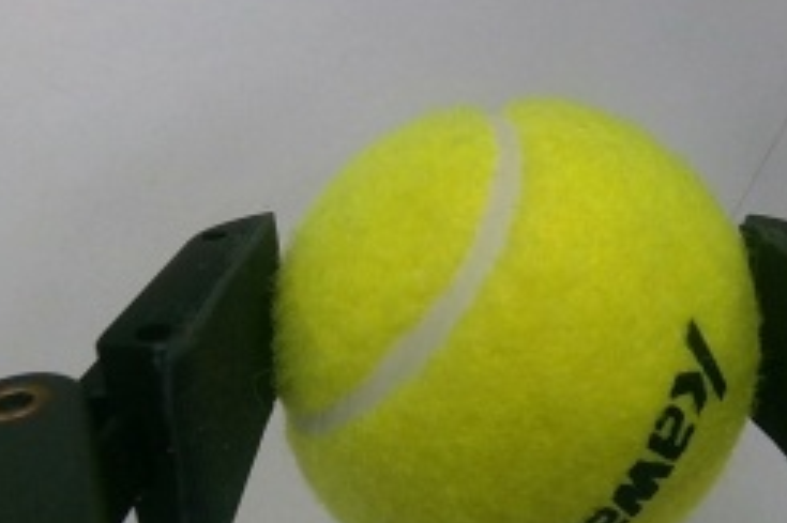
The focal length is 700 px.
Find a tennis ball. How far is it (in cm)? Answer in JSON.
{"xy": [515, 319], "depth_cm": 7.7}
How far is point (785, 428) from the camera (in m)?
0.097
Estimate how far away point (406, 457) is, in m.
0.083
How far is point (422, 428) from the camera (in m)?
0.081
